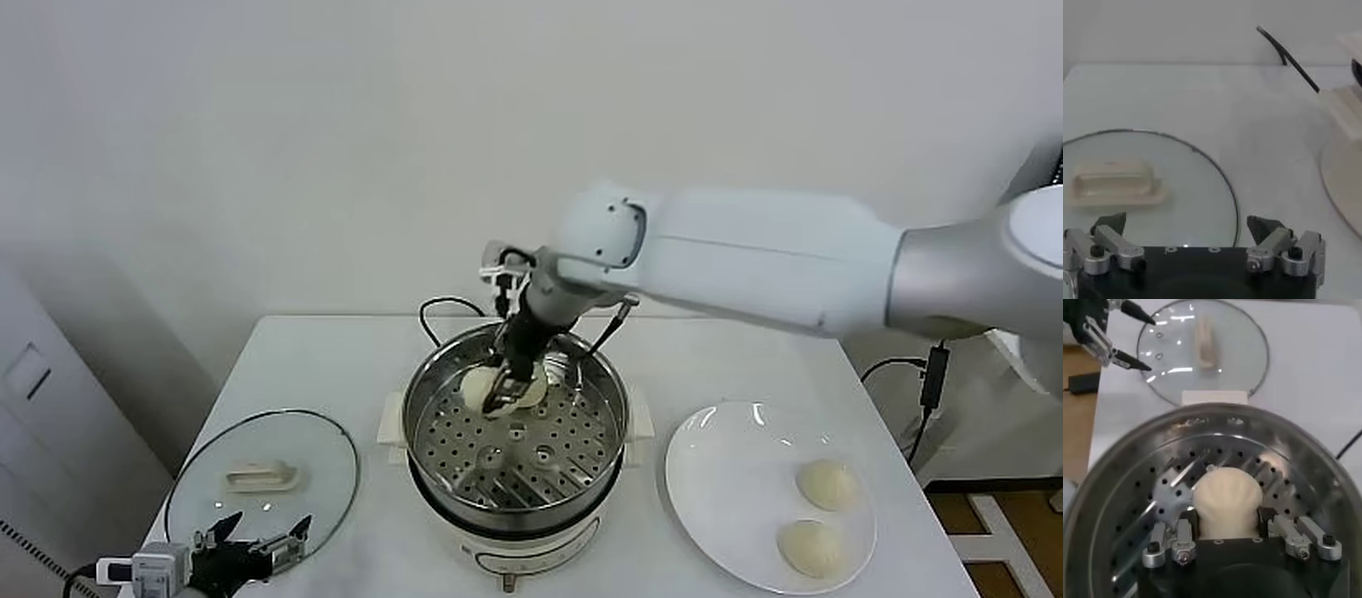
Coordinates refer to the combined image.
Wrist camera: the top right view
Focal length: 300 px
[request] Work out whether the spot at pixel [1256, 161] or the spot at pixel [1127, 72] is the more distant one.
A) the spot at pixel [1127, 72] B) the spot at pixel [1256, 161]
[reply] A) the spot at pixel [1127, 72]
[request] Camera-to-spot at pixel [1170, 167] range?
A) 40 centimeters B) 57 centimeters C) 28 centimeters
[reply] A) 40 centimeters
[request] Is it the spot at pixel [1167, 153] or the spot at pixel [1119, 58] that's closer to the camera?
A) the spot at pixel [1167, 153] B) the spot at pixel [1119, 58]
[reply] A) the spot at pixel [1167, 153]
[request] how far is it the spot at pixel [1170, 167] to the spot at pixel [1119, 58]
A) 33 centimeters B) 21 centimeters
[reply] A) 33 centimeters
